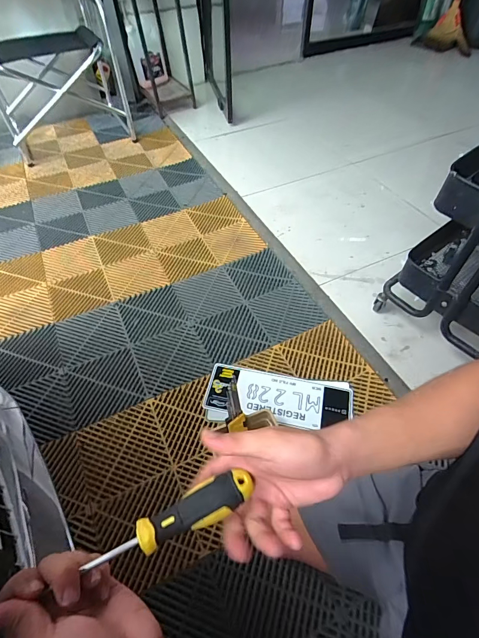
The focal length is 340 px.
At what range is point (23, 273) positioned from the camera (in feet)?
3.976

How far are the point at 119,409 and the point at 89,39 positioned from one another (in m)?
1.626

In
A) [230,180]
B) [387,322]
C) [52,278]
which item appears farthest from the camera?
[230,180]

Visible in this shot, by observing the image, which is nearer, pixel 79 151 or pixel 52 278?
pixel 52 278

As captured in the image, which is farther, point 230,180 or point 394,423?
point 230,180

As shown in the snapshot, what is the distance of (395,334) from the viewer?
1012mm

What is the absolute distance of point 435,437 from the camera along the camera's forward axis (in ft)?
1.125

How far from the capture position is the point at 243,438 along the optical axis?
1.003ft

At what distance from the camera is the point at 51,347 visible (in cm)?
102.3

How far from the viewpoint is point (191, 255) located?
4.177 feet

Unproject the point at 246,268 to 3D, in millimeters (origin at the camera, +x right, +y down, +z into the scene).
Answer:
(26, -179, 1218)

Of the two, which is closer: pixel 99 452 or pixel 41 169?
pixel 99 452

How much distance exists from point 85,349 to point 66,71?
1.521 metres

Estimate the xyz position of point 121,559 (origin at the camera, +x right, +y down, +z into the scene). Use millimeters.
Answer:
(-245, 500, 715)

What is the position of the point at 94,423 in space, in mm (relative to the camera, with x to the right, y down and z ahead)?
(-373, 268, 884)

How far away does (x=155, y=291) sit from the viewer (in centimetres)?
116.0

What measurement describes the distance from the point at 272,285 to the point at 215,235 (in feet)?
1.112

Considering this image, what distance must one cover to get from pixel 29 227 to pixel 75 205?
0.647 feet

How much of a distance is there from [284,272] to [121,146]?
117.0 centimetres

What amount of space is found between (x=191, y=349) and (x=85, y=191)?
0.963 metres

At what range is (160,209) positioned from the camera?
1442 millimetres

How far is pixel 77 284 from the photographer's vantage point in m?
1.188

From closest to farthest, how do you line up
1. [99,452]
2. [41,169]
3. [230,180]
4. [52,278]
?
[99,452], [52,278], [41,169], [230,180]
